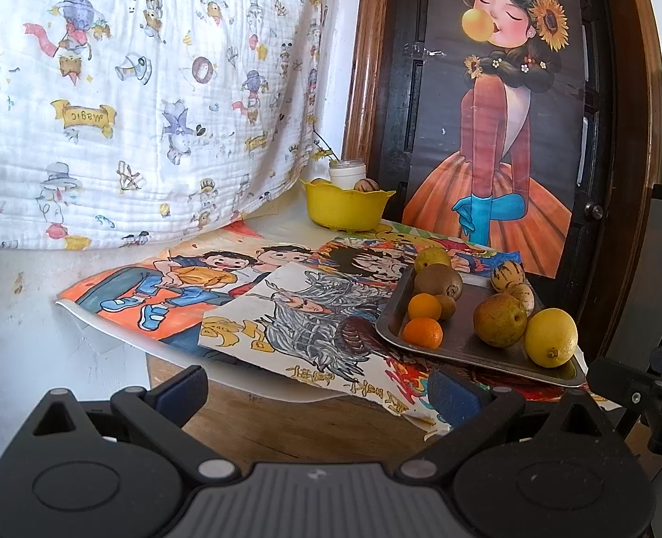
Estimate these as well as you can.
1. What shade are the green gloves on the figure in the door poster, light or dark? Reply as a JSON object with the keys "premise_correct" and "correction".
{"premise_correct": false, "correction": "The gloves on the figure in the door poster are blue, not green."}
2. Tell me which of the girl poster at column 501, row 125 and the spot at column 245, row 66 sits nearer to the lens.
The spot at column 245, row 66.
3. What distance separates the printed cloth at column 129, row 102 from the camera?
26.1 cm.
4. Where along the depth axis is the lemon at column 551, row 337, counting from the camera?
25.3 cm.
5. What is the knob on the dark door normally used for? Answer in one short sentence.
It is used for opening and closing the door.
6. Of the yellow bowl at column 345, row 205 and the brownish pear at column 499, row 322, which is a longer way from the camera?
The yellow bowl.
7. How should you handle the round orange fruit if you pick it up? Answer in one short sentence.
Grip it gently around its sides so you don't bruise or squash it.
